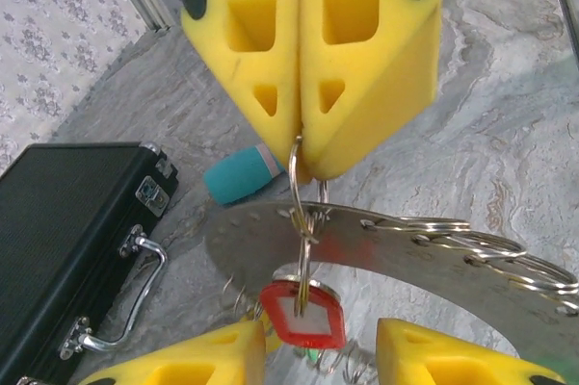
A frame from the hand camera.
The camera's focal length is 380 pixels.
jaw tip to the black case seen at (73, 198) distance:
369 millimeters
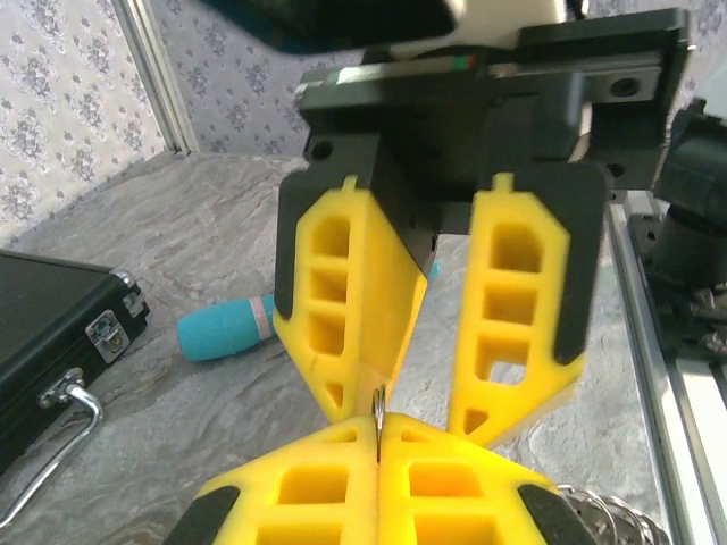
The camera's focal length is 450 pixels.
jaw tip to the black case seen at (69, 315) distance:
345 millimeters
